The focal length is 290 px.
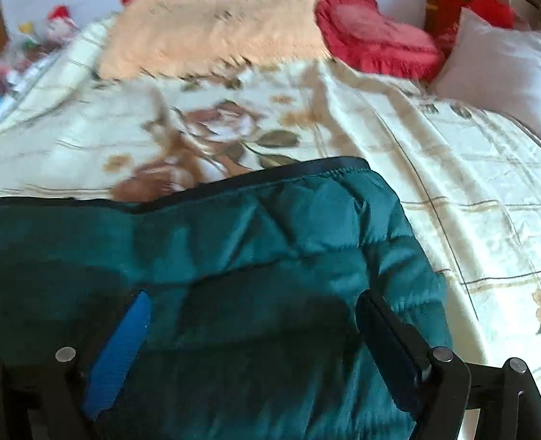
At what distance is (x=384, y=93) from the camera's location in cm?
46.7

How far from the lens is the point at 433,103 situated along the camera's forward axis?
1.458 ft

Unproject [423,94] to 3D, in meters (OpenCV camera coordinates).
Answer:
(0.374, -0.298, 0.597)

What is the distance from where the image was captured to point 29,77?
611 mm

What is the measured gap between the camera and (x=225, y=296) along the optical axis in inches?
4.84

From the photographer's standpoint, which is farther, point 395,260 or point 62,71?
point 62,71

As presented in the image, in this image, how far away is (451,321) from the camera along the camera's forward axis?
18.5 cm

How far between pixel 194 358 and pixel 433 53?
2.825 ft

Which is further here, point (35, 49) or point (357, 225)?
point (35, 49)

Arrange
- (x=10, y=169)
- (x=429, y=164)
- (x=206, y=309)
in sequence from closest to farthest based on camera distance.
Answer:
1. (x=206, y=309)
2. (x=429, y=164)
3. (x=10, y=169)

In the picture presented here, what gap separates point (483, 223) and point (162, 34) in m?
0.844

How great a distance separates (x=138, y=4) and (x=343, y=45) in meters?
0.655

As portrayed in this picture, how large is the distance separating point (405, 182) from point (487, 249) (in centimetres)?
11.5

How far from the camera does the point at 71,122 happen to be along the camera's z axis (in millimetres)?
403

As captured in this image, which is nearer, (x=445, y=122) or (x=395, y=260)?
(x=395, y=260)

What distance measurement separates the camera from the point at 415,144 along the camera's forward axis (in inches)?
13.61

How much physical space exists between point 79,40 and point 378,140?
36.14 inches

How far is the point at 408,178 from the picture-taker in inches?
11.74

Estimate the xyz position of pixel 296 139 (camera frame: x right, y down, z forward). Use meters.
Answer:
(0.033, -0.099, 0.356)

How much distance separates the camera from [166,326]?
114 mm

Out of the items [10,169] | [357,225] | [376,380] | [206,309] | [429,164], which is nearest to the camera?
[376,380]

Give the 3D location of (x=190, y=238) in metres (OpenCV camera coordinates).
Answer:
(-0.038, 0.009, 0.138)

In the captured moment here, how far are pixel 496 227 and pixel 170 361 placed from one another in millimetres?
325
